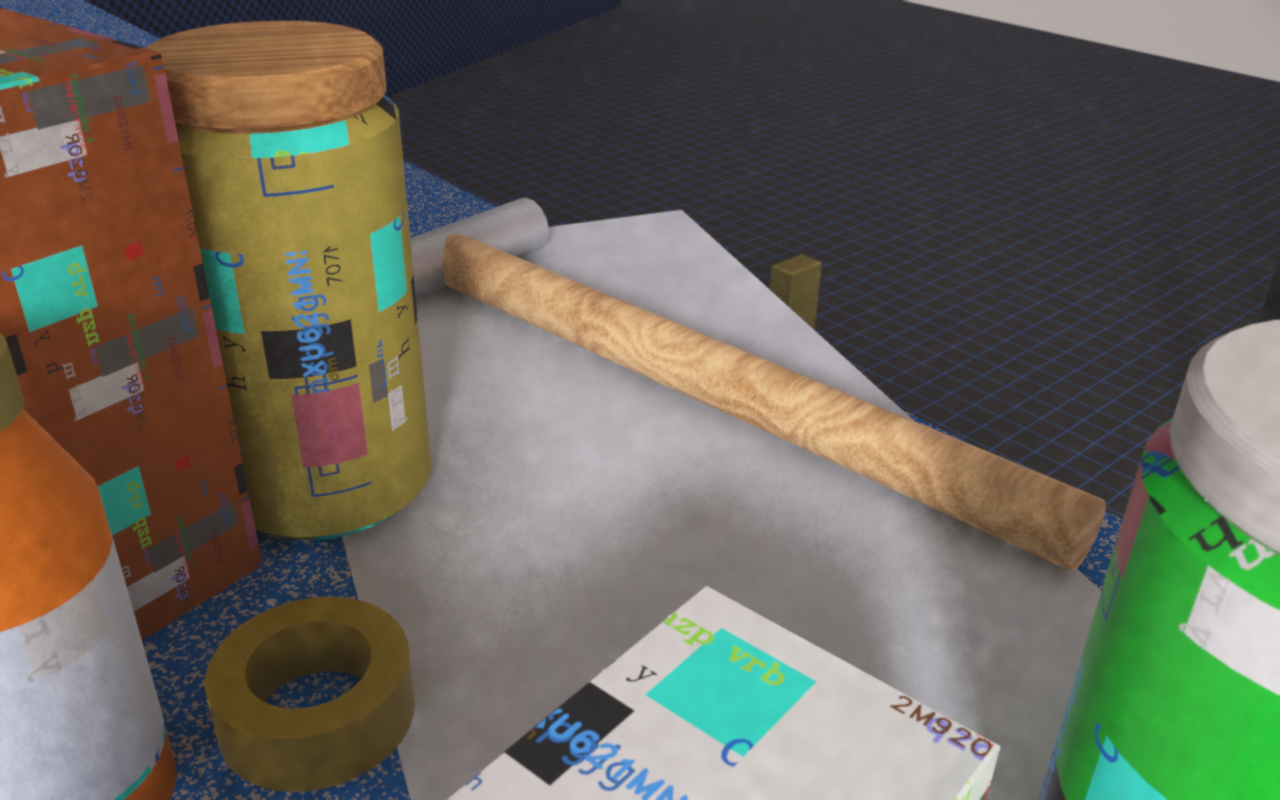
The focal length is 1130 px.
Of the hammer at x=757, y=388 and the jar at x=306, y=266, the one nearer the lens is the jar.
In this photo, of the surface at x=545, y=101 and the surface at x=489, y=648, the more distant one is the surface at x=545, y=101.
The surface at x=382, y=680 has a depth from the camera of 29cm.
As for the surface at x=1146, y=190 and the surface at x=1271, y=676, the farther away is the surface at x=1146, y=190.
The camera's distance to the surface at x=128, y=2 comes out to 288cm.
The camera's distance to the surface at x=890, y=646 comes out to 33cm.
